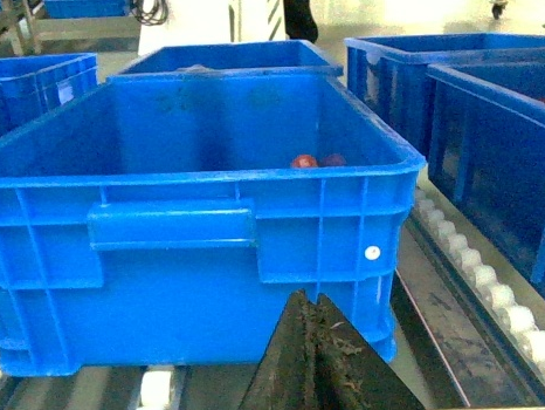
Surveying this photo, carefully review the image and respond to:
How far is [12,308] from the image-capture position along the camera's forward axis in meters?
0.329

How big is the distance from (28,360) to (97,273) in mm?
110

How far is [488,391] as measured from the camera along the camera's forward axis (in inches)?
12.98

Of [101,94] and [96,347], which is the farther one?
[101,94]

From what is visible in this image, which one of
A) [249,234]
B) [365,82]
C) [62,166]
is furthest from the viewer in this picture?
[365,82]

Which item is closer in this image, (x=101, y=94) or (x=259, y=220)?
(x=259, y=220)

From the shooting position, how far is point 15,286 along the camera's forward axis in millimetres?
313

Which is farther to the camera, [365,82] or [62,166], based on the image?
[365,82]

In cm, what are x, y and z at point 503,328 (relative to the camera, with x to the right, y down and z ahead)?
(21.9, 11.8, 45.0)

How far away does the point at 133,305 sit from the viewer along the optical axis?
328 millimetres

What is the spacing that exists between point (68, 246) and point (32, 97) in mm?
583

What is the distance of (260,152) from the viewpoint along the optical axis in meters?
0.696

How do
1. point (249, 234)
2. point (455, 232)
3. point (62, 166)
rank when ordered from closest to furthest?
point (249, 234) → point (62, 166) → point (455, 232)

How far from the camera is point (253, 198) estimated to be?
29.6 cm

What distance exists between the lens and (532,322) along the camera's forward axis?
1.453 ft

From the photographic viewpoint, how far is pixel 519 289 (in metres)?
0.505

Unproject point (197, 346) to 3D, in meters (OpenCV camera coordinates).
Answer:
(-0.058, 0.107, 0.346)

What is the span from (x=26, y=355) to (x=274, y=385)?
0.352m

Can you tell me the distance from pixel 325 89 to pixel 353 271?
37.9cm

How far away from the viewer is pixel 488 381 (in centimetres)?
33.8

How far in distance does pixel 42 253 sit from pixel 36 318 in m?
0.059

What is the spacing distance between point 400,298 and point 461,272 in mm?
138

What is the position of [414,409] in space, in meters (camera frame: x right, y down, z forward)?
(0.021, 0.030, 0.068)
